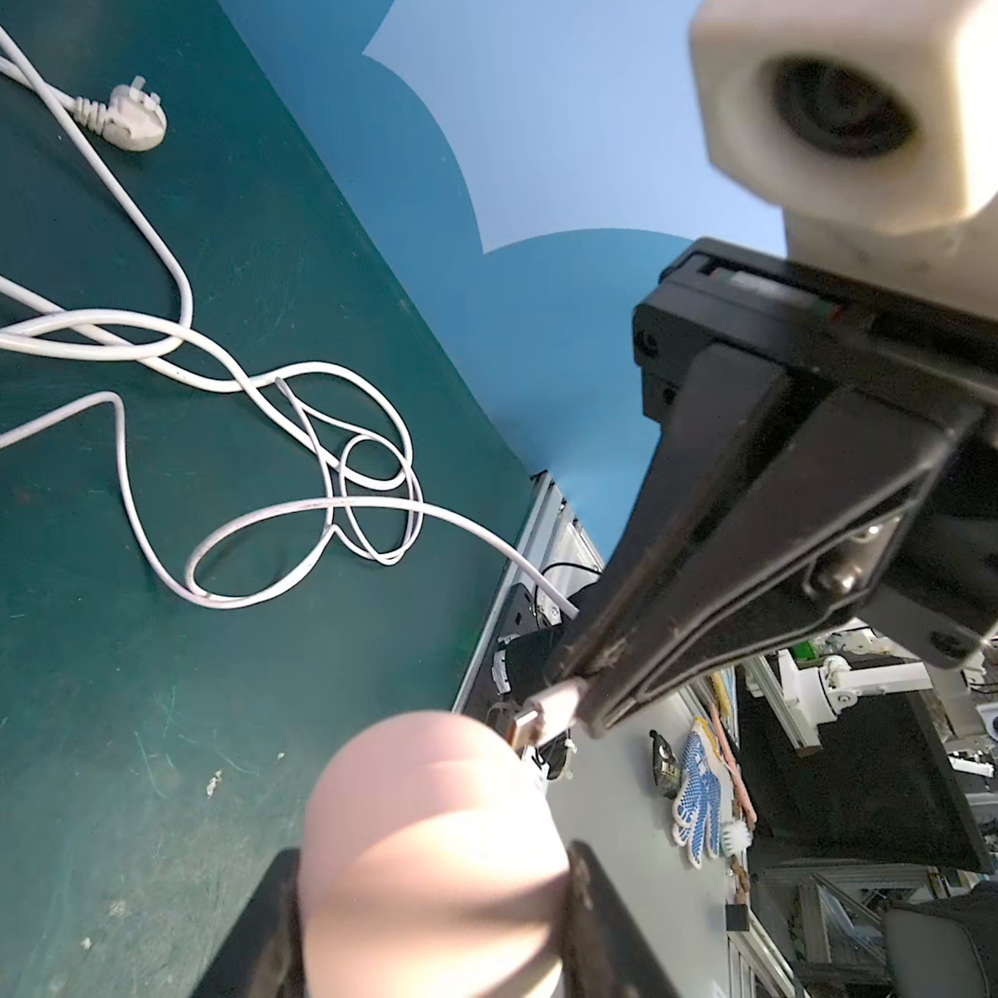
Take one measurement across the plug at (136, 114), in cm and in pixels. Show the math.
Real span: about 4.6 cm
Edges: (92, 130), (161, 106)
Span in pixels = sqrt((161 - 92)^2 + (130 - 106)^2) = 73 px
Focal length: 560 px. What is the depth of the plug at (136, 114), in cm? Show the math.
Depth = focal length * real span / span in pixels = 560 * 4.6 / 73 = 35.3 cm
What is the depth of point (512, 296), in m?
0.60
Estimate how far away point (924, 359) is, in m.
0.11
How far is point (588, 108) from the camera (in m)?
0.51
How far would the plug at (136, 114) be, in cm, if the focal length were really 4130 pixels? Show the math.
Depth = focal length * real span / span in pixels = 4130 * 4.6 / 73 = 260.2 cm
